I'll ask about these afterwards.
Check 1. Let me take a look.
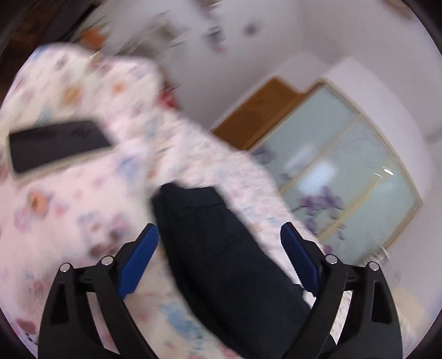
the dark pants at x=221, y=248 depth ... 0.2m.
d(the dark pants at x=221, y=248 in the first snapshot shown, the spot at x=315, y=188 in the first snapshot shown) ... 2.2m.
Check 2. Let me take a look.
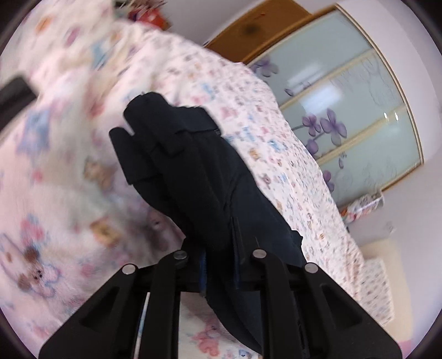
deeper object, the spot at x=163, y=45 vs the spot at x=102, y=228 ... The spot at x=163, y=45.
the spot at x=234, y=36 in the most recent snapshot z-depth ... 2.1m.
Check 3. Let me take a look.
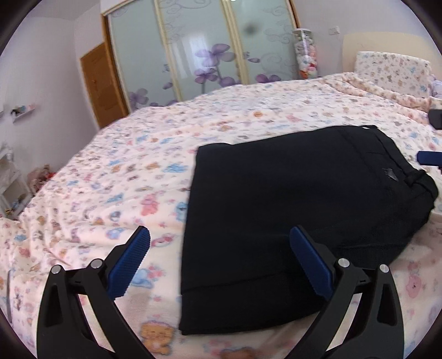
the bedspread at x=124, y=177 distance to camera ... 0.3m.
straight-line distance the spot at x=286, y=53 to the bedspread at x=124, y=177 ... 2.4m.
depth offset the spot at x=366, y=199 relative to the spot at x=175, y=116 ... -0.6m.
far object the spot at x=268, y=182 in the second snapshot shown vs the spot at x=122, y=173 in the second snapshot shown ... The spot at x=268, y=182 in the second snapshot shown.
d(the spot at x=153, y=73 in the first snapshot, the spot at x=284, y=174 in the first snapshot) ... 2.2m.
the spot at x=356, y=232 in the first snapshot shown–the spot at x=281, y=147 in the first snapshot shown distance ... 1.7m.
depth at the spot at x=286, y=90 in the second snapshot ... 1.8m.
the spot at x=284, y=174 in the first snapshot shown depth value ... 2.2m.
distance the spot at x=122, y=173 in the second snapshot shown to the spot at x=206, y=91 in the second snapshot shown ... 0.3m.
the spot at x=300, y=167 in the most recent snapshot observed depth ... 0.2m.
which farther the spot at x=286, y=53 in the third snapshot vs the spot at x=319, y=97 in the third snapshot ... The spot at x=286, y=53 in the third snapshot.
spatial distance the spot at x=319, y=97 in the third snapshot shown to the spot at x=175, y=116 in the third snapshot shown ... 0.7m.
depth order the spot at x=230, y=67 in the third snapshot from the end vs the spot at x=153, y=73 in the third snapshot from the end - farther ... The spot at x=230, y=67 in the third snapshot from the end.
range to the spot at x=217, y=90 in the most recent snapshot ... 1.1m.
